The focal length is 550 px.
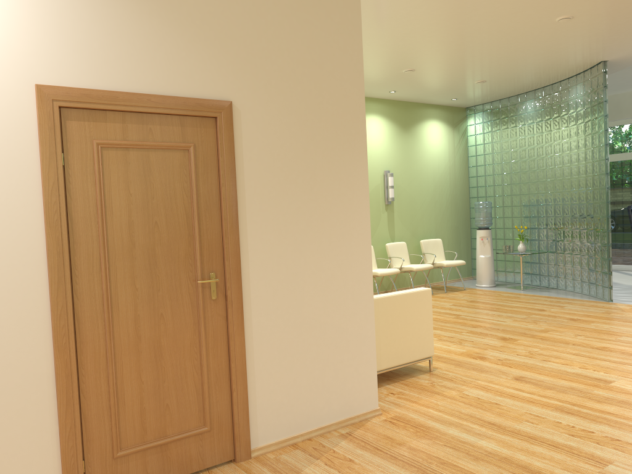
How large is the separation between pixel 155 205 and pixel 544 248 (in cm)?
792

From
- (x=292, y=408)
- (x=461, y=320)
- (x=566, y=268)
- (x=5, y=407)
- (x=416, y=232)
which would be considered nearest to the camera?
(x=5, y=407)

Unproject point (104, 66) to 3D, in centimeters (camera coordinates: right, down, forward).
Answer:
(-107, -87, 278)

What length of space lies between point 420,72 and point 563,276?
4.08 metres

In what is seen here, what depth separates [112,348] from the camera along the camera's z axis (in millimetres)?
2819

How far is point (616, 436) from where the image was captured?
3334 mm

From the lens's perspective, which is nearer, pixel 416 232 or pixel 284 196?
pixel 284 196

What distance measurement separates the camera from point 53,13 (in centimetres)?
264

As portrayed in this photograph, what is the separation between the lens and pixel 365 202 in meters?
3.80

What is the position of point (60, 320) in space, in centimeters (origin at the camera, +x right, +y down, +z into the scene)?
(-124, 40, 265)

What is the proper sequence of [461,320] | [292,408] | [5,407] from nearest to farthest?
[5,407], [292,408], [461,320]

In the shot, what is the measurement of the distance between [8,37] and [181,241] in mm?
1268

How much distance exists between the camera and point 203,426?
10.2 feet

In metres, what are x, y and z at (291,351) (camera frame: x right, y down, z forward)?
(-0.15, 0.72, 3.45)

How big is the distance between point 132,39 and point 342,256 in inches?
71.9

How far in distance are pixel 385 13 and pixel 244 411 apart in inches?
157

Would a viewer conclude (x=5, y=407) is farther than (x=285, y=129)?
No

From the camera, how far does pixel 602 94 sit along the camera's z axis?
762 centimetres

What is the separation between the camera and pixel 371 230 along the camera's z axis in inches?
365

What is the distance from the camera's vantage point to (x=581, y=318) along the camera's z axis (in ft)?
22.1

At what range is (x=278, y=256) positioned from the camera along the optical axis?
339 centimetres

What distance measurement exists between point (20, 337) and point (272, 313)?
1377mm

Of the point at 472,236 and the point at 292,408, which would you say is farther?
the point at 472,236
